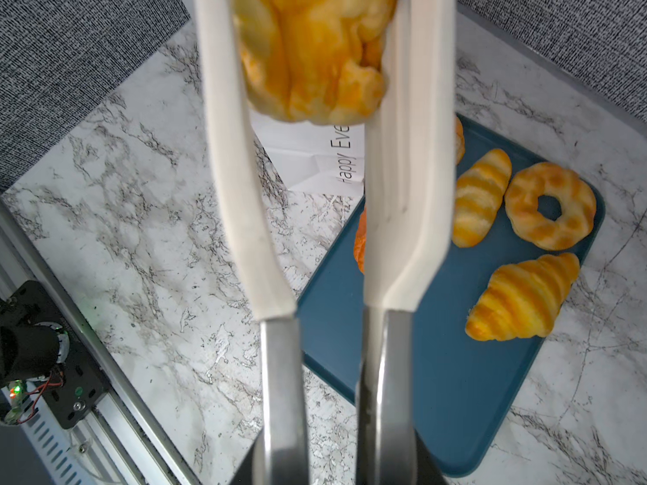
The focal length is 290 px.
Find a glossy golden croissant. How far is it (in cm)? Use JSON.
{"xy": [520, 302], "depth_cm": 31.8}
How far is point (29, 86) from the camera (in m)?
0.46
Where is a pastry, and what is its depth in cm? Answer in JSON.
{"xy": [552, 180], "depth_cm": 36.5}
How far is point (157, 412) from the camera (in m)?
0.38
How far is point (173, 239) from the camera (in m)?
0.42
